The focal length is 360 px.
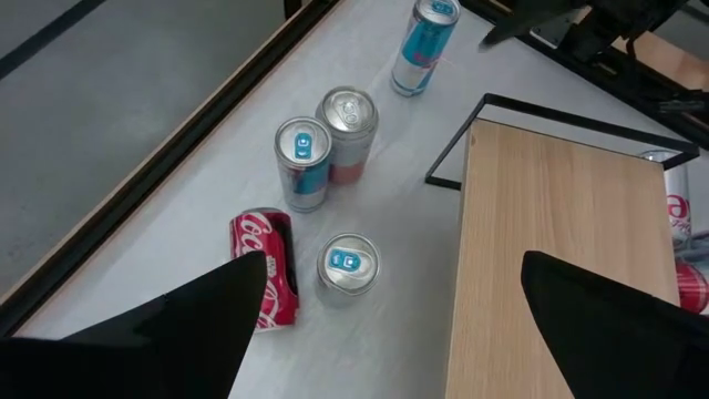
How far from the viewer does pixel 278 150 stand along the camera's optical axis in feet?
1.053

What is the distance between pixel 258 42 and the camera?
1.534m

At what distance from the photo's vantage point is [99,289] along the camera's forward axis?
384mm

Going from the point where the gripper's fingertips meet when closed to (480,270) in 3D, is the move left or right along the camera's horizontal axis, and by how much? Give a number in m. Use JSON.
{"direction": "right", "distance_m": 0.089}

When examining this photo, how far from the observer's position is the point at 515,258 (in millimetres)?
298

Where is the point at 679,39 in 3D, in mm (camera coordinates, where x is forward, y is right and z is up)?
(676, 612, 311)

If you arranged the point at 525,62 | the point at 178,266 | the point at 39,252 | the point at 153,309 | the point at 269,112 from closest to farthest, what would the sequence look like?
the point at 153,309 → the point at 178,266 → the point at 269,112 → the point at 525,62 → the point at 39,252

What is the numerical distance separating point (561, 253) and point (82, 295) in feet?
1.569

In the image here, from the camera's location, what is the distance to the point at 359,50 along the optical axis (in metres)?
0.531

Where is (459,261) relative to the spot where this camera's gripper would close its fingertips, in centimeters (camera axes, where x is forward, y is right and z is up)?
(18.2, 7.2, -2.8)

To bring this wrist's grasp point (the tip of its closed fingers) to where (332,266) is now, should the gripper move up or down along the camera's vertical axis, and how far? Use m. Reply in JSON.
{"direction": "down", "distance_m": 0.032}

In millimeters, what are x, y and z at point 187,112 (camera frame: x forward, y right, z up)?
(1389, -661, 352)

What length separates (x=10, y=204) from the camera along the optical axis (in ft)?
3.959

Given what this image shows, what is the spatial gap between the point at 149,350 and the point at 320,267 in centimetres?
23.5

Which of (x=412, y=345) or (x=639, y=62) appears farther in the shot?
(x=639, y=62)

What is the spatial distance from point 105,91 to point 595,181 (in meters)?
1.649

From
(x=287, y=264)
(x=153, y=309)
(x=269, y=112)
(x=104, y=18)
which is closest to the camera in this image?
(x=153, y=309)

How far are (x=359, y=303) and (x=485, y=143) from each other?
22.3 centimetres

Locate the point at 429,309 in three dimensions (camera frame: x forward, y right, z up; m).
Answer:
(0.422, 0.085, -0.126)

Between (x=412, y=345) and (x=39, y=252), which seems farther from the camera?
(x=39, y=252)

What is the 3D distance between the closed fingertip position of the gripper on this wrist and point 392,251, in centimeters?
33.4

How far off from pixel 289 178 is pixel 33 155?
4.707 ft

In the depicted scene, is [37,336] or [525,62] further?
[525,62]

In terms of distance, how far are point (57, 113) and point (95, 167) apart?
0.932ft

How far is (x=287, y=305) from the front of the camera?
346 mm

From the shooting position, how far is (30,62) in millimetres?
1389

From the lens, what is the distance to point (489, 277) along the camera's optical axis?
289 millimetres
